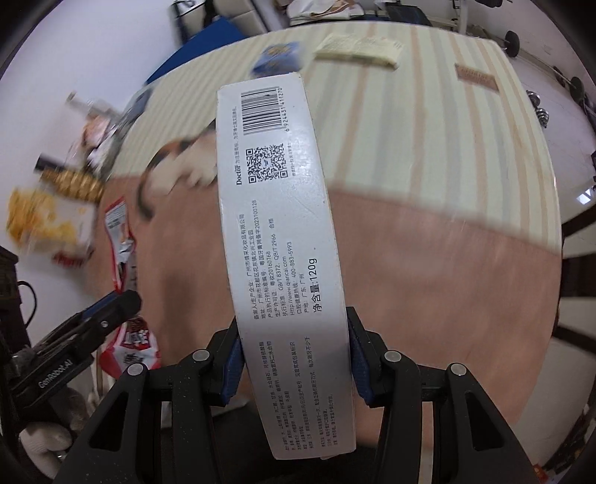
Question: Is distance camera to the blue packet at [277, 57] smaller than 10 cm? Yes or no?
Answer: no

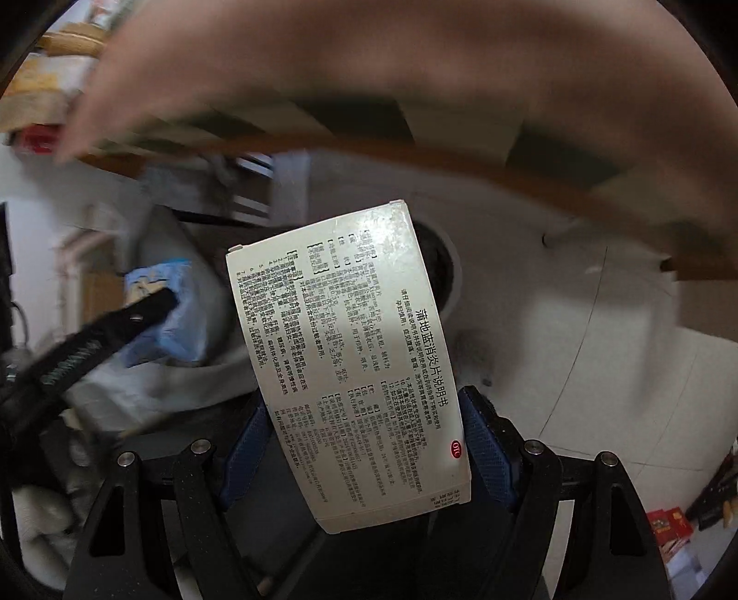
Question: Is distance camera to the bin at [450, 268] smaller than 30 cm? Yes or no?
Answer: no

